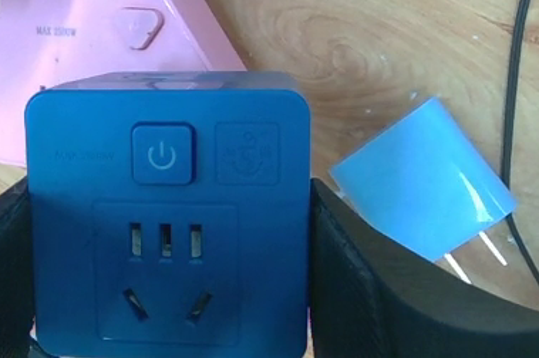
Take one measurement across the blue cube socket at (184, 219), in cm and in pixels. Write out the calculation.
Real size ≈ 5.7 cm
Endpoints: (33, 219), (307, 219)
Size in pixels = 307 − 33 = 274 px
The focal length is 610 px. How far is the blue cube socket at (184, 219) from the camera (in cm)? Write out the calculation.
Depth = focal length × real size ÷ size in pixels = 610 × 5.7 ÷ 274 = 12.7 cm
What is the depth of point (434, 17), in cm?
21.1
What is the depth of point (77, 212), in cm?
12.6
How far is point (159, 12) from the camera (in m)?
0.198
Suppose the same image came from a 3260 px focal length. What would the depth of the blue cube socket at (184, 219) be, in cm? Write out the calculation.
Depth = focal length × real size ÷ size in pixels = 3260 × 5.7 ÷ 274 = 67.8 cm
